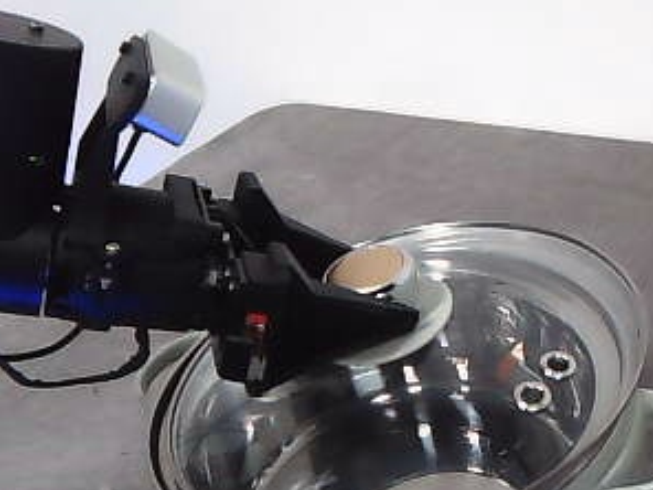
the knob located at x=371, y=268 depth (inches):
17.8
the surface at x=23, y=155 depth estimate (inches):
14.4
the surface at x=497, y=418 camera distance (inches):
21.5
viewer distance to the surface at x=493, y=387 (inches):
21.4
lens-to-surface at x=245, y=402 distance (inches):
21.2
